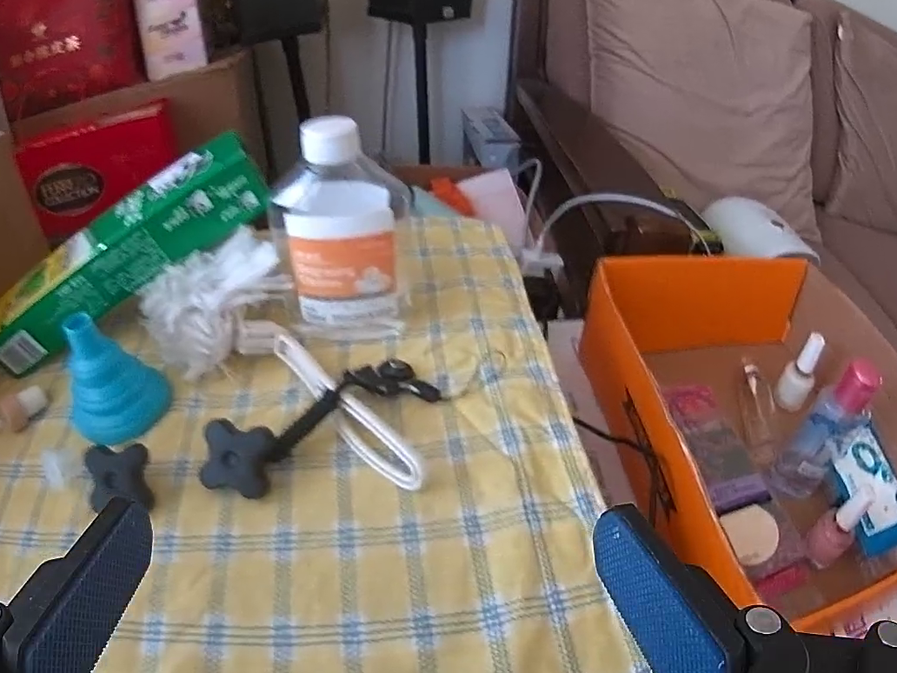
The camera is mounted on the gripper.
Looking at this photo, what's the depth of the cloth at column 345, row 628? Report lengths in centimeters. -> 20.2 centimeters
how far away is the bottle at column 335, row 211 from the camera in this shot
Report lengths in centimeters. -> 27.7 centimeters
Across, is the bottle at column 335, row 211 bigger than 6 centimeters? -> Yes
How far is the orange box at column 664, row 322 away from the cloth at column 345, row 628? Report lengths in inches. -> 14.2 inches
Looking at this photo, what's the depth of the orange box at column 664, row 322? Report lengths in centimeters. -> 40.8 centimeters
